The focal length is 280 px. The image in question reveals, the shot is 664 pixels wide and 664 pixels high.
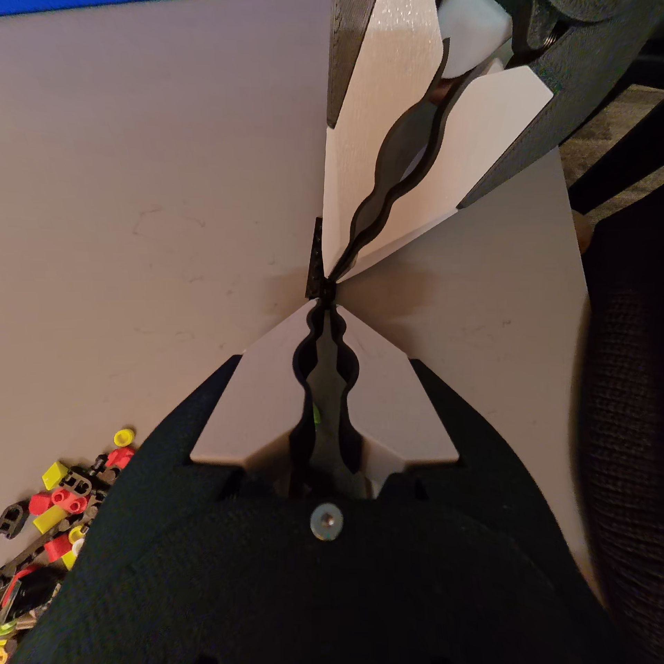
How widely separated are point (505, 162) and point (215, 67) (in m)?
0.182

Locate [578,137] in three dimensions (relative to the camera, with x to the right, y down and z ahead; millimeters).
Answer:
(963, -760, 1089)

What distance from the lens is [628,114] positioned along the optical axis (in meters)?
1.139

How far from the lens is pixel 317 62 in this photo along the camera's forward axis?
0.181 m

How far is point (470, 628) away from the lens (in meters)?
0.039

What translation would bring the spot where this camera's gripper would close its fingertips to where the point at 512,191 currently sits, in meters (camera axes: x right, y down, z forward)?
(0.121, -0.080, 0.034)

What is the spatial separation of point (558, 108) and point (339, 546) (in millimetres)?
137

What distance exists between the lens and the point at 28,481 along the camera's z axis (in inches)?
5.04

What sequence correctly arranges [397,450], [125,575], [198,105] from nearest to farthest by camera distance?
1. [125,575]
2. [397,450]
3. [198,105]

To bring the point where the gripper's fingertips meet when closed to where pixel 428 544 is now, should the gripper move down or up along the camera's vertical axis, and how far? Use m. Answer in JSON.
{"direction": "down", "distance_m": 0.051}

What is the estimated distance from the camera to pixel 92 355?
14.0 centimetres

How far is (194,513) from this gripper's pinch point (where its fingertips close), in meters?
0.113

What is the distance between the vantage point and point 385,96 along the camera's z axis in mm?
92

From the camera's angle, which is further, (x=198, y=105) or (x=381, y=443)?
(x=198, y=105)

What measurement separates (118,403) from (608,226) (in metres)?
0.343

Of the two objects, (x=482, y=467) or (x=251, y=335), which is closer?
(x=482, y=467)

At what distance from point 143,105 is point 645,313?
309mm

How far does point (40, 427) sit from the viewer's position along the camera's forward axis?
0.433 feet

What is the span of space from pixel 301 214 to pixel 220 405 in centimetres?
12.6

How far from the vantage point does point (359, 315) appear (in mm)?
161

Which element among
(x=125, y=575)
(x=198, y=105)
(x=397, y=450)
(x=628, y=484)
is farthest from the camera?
(x=198, y=105)

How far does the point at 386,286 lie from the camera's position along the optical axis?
16.6 centimetres

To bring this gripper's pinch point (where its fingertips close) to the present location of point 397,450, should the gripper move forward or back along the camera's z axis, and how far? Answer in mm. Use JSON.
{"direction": "back", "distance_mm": 86}

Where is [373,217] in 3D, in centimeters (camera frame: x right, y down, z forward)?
(2.5, -7.1, 17.1)

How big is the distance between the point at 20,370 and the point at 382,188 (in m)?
0.215

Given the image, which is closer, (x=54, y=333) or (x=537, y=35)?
(x=537, y=35)

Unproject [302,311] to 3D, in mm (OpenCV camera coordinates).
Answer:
(-13, -9, 122)
